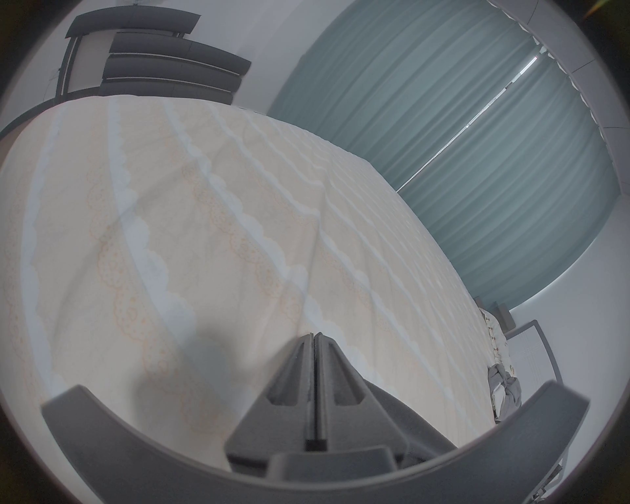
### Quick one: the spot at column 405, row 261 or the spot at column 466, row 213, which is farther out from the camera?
spot at column 466, row 213

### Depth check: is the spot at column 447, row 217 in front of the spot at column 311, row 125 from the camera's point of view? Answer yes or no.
Yes.

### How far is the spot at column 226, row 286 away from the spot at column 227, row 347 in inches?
1.4

